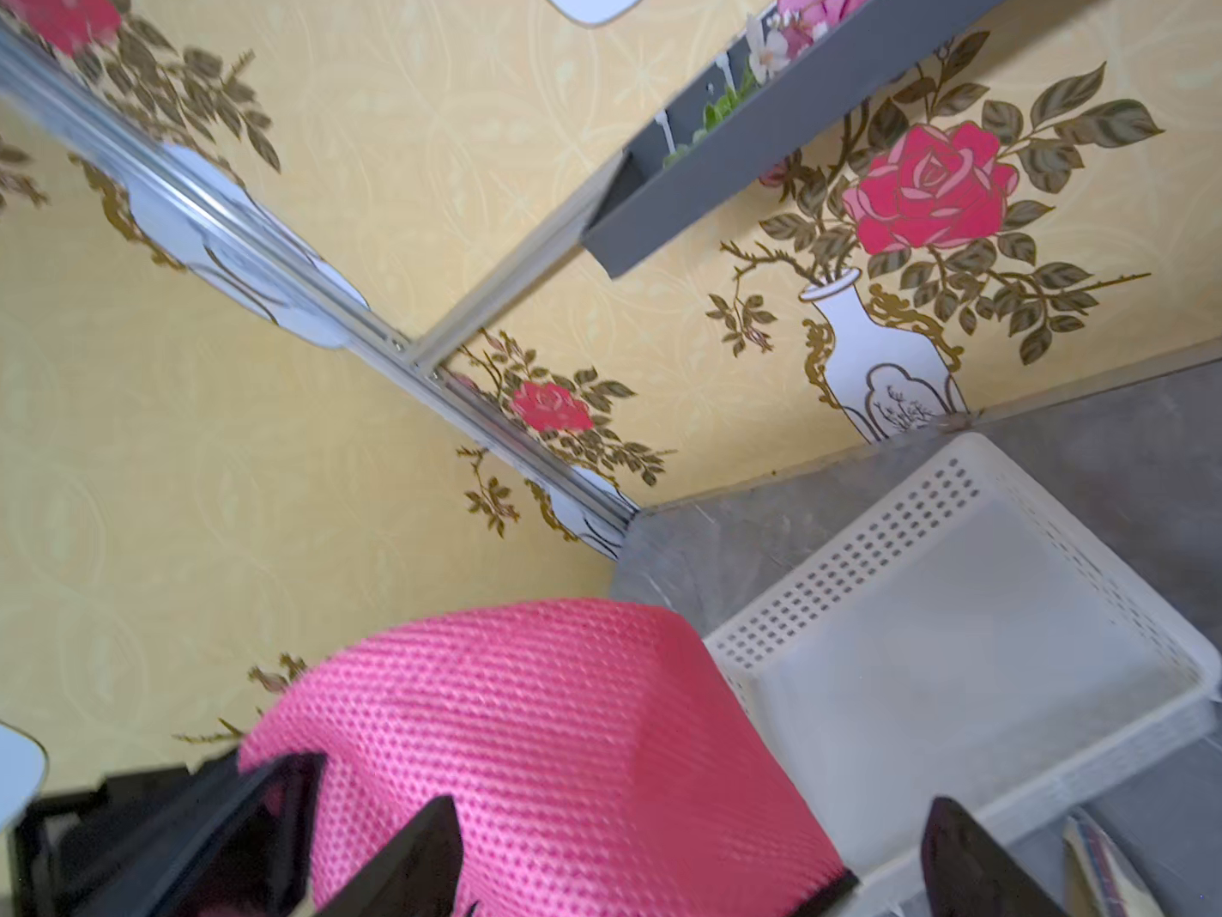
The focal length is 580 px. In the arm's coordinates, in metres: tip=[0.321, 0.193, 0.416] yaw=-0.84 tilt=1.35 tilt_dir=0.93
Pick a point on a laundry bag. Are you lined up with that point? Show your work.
Laundry bag: at (553, 783)
Going straight down, the gripper lands: below the image
Gap right in the image ≈ -0.062 m
Gap up in the image ≈ 0.028 m
Image right, in the arm's axes = (cos(yaw), sin(yaw)) = (cos(-0.84), sin(-0.84)) = (0.667, -0.745)
Image up, in the arm's axes = (-sin(yaw), cos(yaw)) = (0.745, 0.667)
Move = gap right × image right + gap up × image up = -0.062 × (0.667, -0.745) + 0.028 × (0.745, 0.667) = (-0.020, 0.065) m
Goal = tip + move = (0.321, 0.193) + (-0.020, 0.065) = (0.301, 0.258) m
Distance to move = √((-0.020)² + 0.065²) = 0.068 m
Lined up (within 0.02 m)? 0.068 ≥ 0.02, so no
